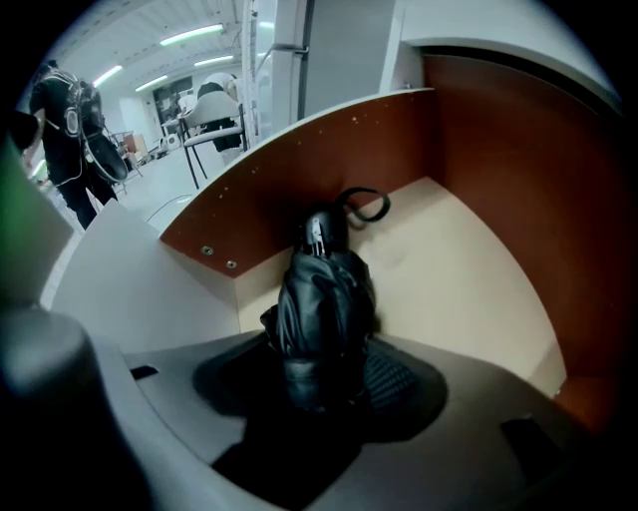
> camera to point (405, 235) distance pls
11.9 cm
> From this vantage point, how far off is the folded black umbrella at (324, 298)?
8.2 cm
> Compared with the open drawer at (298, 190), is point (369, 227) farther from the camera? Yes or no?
yes
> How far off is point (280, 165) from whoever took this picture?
8.9 cm
